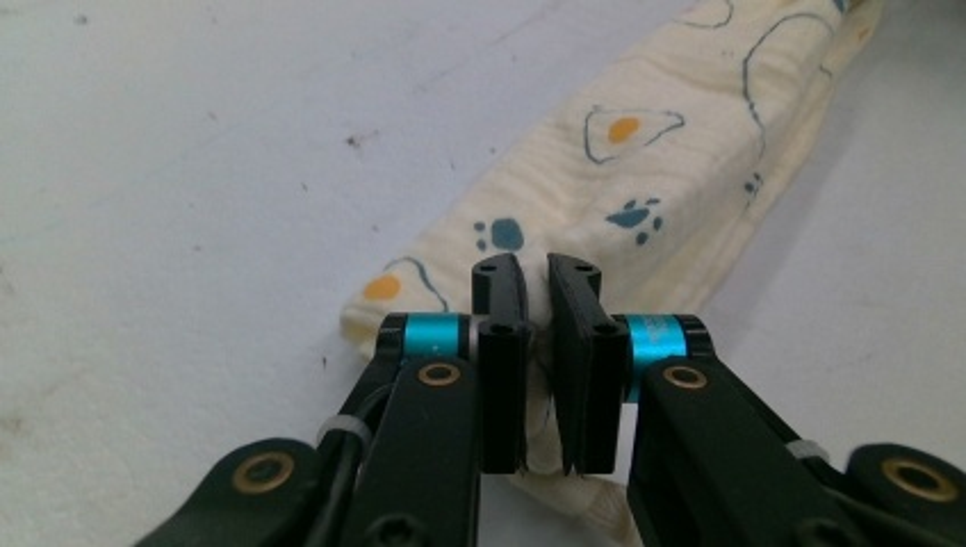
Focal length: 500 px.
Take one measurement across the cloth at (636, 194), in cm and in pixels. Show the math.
Real span ≈ 8.0 cm
Edges: (558, 109), (717, 281)
Span in the image = √((717 - 558)² + (281 - 109)²) = 234 px
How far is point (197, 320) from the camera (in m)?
0.139
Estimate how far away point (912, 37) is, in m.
0.248
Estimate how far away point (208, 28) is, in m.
0.226
